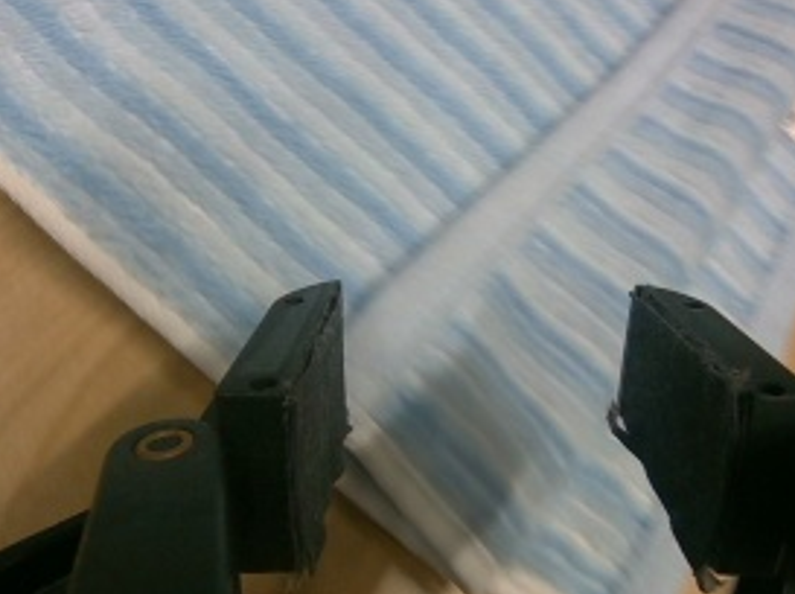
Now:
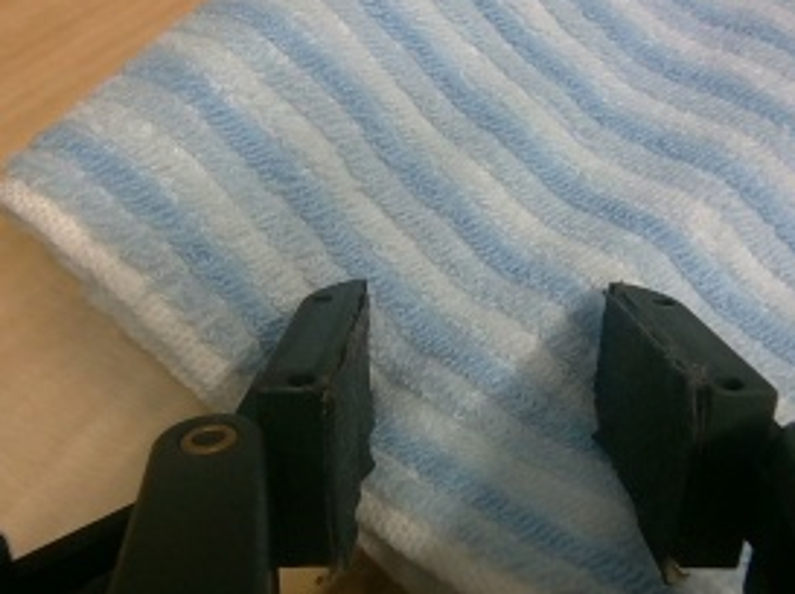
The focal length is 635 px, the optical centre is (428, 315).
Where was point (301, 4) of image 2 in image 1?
out of view
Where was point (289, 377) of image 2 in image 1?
on the gripper
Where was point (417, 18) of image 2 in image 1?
out of view
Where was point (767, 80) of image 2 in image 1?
out of view
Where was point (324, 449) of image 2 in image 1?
on the gripper
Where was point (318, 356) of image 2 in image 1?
on the gripper
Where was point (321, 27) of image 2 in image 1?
out of view
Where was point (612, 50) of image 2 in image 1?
out of view
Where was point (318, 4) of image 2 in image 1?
out of view
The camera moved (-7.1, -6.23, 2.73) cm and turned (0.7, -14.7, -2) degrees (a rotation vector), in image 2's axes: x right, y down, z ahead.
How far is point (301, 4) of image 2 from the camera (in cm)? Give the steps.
Match in image 1: out of view, so can't triangulate
Depth ≈ 11.9 cm
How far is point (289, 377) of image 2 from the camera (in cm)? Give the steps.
Match in image 1: it moves with the camera, so can't triangulate
Depth ≈ 7.3 cm
